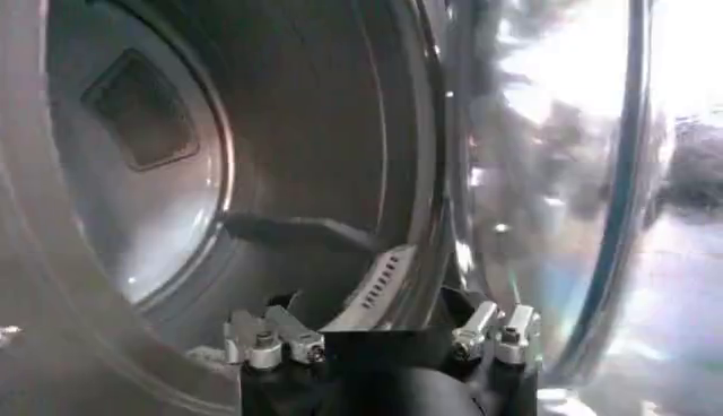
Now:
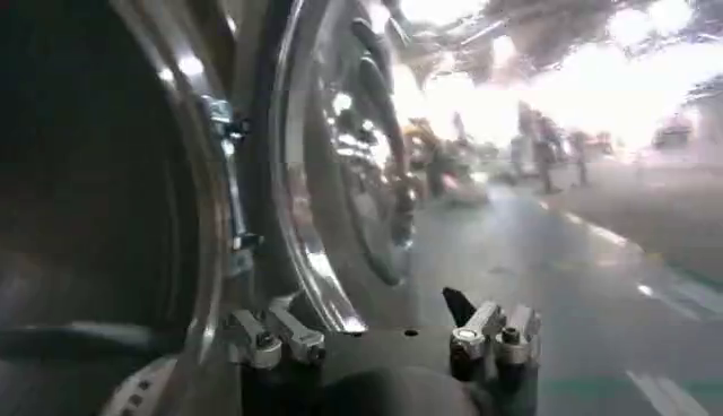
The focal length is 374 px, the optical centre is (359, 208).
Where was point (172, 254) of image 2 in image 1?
[379, 183]
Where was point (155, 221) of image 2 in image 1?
[367, 156]
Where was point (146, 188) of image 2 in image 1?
[362, 130]
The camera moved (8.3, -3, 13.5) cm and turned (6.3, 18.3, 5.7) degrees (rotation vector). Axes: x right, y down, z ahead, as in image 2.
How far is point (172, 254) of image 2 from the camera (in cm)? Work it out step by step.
Match in image 1: (379, 183)
Lens distortion: small
Corrected for the turn = (379, 183) rotated by (-6.3, -18.3, -5.7) degrees = (257, 229)
Shift in x = 257 − 172 = 85 px
Pixels from centre = 257 − 359 = -102 px
Depth = (focal length × move right − pixels from centre × move ahead) ÷ shift = (374 × 8.3 − (-102) × 13.5) ÷ 85 = (3104.2 − (-1377)) ÷ 85 = 4481.2 ÷ 85 = 52.7 cm
